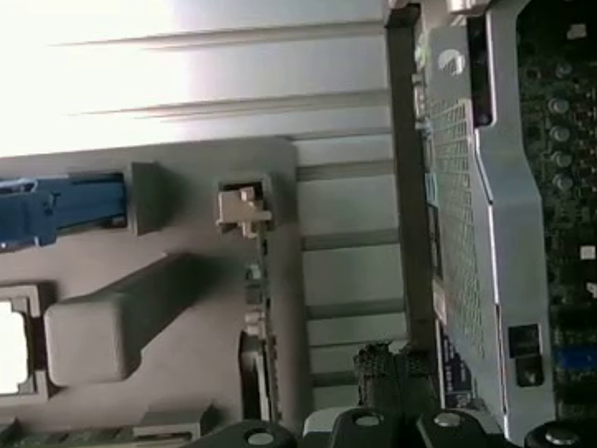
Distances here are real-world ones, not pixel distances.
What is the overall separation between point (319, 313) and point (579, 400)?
152 mm

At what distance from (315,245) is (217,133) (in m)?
0.09

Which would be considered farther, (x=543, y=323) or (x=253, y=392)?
(x=253, y=392)

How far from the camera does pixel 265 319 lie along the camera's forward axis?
0.983 feet

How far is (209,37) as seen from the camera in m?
0.37

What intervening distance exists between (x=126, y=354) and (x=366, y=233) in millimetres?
170

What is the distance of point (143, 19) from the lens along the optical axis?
37.0 cm

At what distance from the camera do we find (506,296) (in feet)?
0.66

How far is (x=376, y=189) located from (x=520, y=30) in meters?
0.12

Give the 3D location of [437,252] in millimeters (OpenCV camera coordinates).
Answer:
(72, 14, 331)

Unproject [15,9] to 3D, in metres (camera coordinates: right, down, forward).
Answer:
(-0.160, -0.123, 0.376)

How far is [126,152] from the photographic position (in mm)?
376

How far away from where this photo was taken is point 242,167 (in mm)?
369

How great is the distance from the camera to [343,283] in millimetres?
375

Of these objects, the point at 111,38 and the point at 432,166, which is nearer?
the point at 432,166

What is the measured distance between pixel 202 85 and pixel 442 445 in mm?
301

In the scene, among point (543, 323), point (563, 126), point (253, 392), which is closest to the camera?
point (543, 323)

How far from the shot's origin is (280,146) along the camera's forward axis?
36.6cm

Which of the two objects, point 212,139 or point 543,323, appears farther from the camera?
point 212,139

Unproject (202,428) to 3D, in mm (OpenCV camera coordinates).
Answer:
(-51, 110, 363)

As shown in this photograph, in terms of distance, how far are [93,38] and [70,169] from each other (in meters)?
0.07

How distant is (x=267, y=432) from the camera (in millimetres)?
107

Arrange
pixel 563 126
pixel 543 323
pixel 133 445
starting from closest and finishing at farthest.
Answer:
1. pixel 543 323
2. pixel 563 126
3. pixel 133 445
